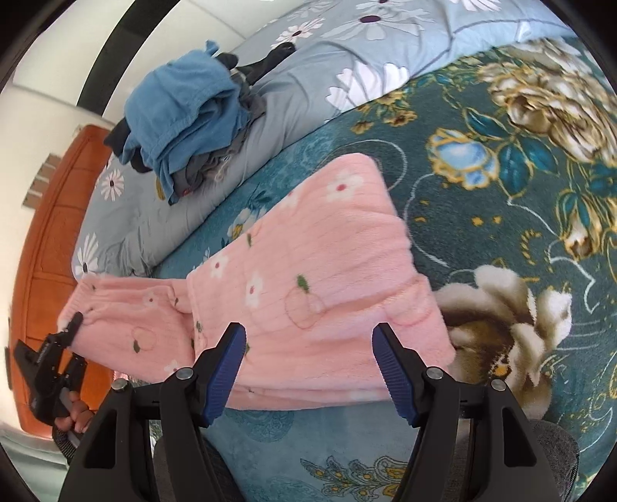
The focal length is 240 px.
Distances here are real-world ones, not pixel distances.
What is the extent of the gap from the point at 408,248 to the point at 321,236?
0.232 ft

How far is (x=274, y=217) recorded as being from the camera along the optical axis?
0.233 meters

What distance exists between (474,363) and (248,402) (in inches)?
9.44

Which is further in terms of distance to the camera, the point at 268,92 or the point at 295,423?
the point at 268,92

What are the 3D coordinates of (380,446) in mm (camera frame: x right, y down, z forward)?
(71, 178, 175)

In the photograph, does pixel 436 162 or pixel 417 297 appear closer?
pixel 417 297

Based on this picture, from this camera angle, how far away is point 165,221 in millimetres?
490

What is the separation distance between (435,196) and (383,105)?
0.166 m

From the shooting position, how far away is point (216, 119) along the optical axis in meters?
0.308

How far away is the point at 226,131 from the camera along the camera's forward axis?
1.061ft

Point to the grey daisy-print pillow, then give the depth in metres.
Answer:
(309, 85), 0.295 metres

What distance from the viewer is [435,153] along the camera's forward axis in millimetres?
209

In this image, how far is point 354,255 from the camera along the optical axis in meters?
0.174

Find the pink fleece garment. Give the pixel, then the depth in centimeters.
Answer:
(309, 278), 19.5 centimeters

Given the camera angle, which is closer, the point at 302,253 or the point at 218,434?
the point at 302,253

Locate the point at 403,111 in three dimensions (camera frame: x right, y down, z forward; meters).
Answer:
(0.124, -0.200, 0.241)

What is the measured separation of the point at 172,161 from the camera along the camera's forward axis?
322 millimetres

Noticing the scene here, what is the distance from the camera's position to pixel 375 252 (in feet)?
0.550

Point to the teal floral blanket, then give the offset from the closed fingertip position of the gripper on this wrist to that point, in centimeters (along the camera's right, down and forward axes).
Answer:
[501,185], offset (18.4, -11.2, 3.1)

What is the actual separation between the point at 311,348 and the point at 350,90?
338mm
